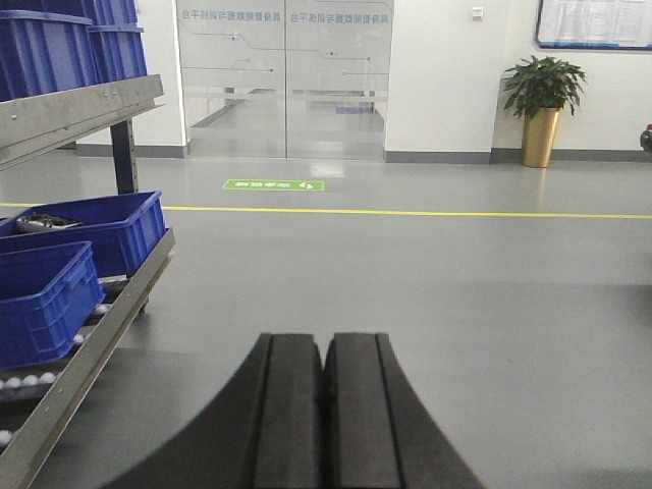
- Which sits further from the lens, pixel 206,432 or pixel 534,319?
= pixel 534,319
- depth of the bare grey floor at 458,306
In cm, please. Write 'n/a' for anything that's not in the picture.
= 204
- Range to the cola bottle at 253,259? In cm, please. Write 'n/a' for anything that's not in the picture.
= n/a
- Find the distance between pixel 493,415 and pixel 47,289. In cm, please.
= 121
